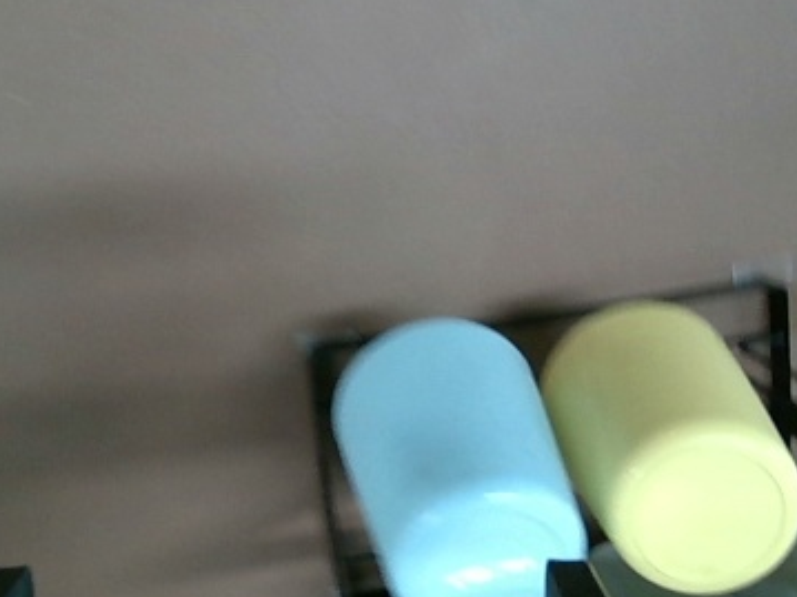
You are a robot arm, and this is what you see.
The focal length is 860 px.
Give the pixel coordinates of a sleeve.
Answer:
I can't tell, because I don't see any sleeve.
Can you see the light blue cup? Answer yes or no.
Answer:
yes
